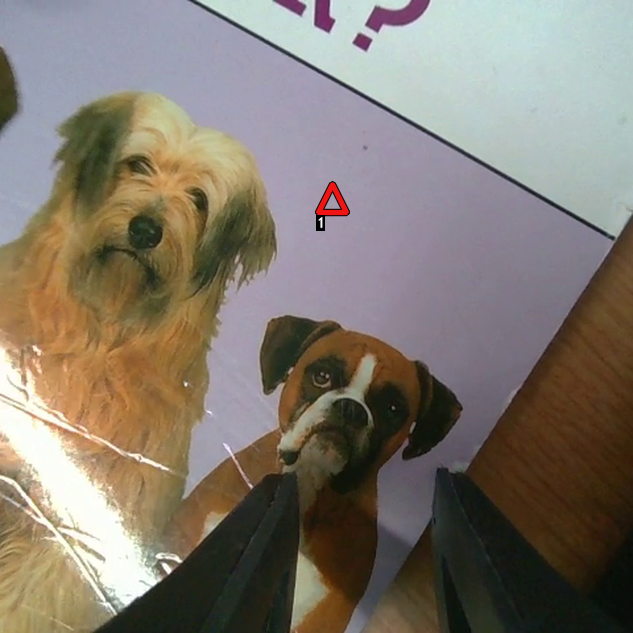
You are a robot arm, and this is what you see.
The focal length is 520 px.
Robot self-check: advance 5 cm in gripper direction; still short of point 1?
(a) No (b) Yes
a
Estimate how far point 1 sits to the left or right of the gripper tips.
0.6 cm to the left.
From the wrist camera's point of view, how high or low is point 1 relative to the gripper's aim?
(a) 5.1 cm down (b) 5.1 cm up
b
